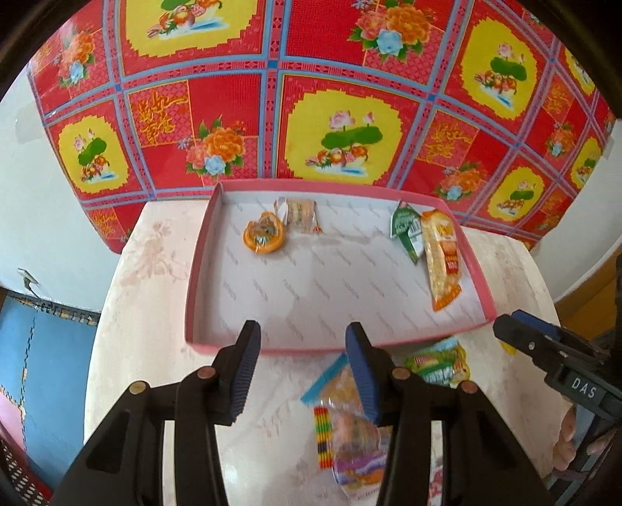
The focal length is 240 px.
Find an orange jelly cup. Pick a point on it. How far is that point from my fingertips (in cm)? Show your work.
Where the fingertips would meet: at (300, 327), depth ≈ 13.1 cm
Orange jelly cup: at (264, 233), depth ≈ 21.2 cm
Forward = object depth - fingertip depth = 21.2 - 13.1 = 8.1 cm
Right of the fingertips ≈ -3.3 cm
Down from the fingertips ≈ -6.4 cm
Distance = √(forward² + right² + down²) = √(8.1² + (-3.3)² + (-6.4)²) = 10.8 cm
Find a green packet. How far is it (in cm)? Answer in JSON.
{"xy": [406, 230], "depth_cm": 23.6}
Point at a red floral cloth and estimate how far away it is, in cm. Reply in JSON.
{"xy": [342, 78], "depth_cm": 15.4}
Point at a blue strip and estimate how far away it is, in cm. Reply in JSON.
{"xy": [326, 380], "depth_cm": 16.3}
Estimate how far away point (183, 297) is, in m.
0.19
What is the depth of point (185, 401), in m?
0.06
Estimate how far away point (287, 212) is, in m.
0.23
